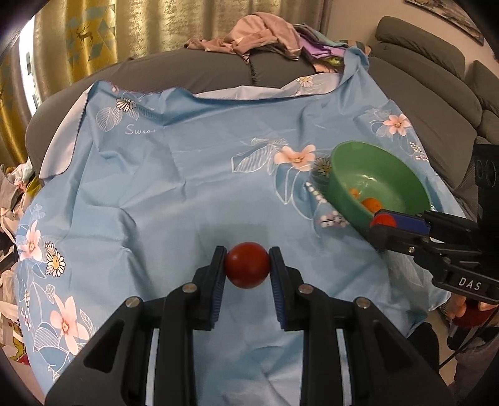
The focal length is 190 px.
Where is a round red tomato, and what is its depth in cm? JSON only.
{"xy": [247, 264], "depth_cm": 10.2}
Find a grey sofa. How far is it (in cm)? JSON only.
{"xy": [193, 72], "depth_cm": 43.5}
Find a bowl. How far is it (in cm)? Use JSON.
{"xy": [343, 187], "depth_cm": 23.0}
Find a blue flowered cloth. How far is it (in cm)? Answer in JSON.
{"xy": [187, 175], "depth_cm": 28.8}
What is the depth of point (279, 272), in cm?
9.2
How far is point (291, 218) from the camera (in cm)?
28.6
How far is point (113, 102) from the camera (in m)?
0.35
